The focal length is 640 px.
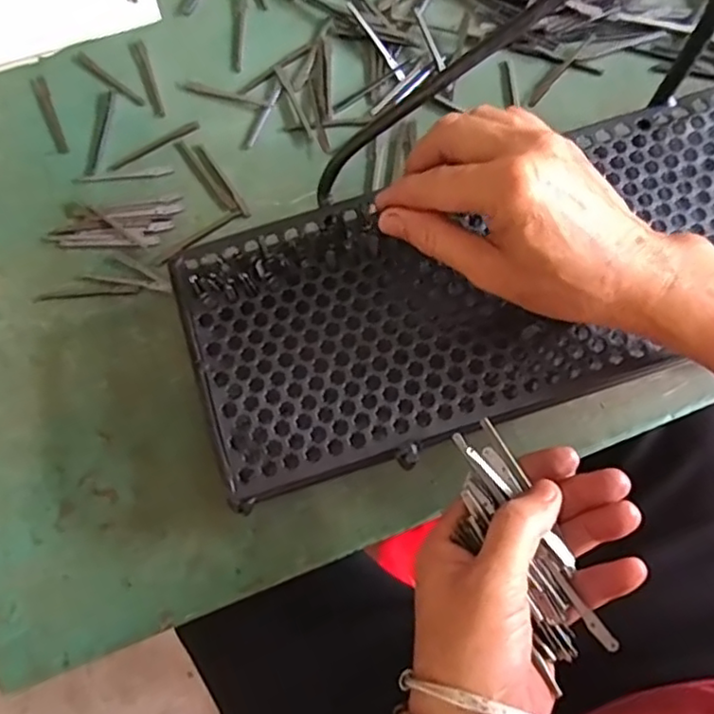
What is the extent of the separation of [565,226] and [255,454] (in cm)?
18.2

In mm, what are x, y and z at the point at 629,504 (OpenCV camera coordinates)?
(119, 64, 277)

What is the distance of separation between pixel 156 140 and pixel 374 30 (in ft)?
0.572

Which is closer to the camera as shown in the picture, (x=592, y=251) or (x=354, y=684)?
(x=592, y=251)

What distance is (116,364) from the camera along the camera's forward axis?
412 mm

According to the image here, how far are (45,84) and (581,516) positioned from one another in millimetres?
463

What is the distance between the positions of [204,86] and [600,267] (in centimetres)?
32.9

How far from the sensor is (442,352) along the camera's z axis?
1.096 ft

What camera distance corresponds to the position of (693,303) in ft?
0.856

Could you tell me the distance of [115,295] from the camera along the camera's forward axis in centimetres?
42.4

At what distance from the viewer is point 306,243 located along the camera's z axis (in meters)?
0.358

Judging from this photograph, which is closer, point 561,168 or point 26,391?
point 561,168

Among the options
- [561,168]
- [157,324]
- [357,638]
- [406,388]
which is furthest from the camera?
[357,638]

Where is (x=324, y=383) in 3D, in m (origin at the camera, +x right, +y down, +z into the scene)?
(-0.017, 0.014, 0.332)

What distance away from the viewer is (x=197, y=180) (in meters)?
0.442

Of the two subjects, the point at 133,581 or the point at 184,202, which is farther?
the point at 184,202

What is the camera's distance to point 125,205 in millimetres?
435

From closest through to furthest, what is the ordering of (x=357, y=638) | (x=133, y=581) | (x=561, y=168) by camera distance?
(x=561, y=168), (x=133, y=581), (x=357, y=638)

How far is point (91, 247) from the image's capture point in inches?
17.05

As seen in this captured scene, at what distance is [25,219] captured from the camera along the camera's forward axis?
1.446 ft

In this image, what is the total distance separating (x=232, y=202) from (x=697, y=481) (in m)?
0.371

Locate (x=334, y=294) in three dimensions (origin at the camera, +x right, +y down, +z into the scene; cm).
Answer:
(-1.2, -3.4, 34.8)

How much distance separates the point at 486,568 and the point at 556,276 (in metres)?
0.124
